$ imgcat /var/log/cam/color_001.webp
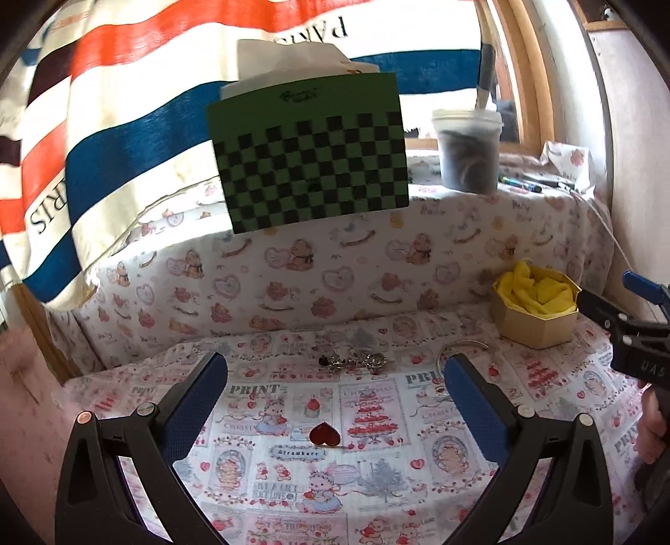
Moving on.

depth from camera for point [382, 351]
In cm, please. 26.3
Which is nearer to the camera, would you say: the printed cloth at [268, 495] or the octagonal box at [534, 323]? printed cloth
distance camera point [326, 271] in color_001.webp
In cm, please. 28.5
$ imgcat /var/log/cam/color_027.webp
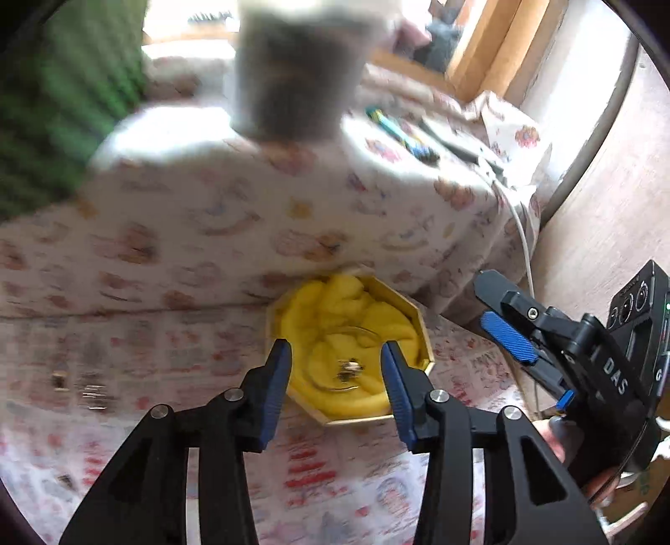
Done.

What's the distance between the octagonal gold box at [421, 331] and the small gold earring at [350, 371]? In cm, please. 6.4
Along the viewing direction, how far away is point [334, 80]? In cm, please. 10.5
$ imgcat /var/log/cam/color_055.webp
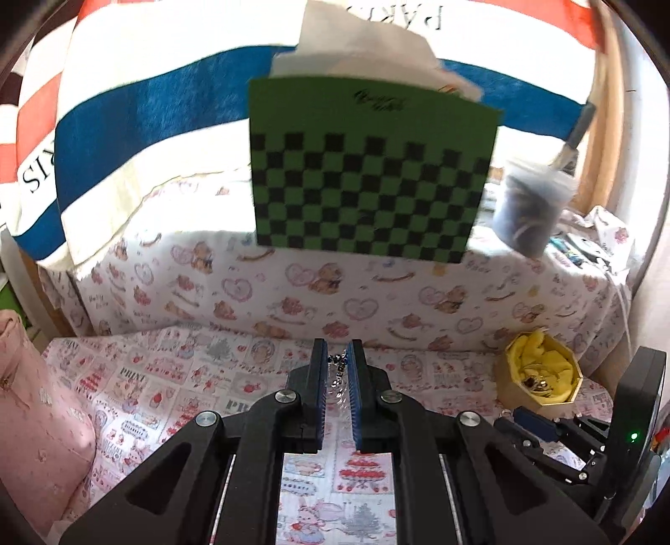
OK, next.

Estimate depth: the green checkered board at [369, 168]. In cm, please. 15.8
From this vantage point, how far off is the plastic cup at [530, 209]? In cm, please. 20.3
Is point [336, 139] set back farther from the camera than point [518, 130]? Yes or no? no
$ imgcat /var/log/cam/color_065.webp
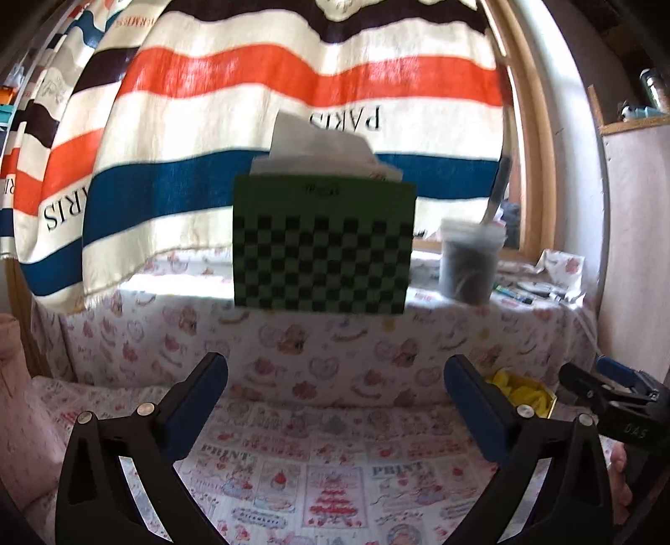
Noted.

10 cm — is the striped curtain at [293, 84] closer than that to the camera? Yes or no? no
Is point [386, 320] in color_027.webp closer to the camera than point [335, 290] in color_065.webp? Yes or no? yes
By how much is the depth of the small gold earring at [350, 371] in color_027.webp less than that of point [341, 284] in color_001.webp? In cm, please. 10.9
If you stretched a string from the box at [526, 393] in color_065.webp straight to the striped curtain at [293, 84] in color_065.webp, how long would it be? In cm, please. 52.7
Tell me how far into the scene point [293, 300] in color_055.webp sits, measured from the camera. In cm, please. 26.3
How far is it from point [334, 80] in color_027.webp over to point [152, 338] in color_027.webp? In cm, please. 22.4
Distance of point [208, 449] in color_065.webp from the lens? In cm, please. 20.0
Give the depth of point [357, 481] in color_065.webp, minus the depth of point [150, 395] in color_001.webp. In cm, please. -4.8
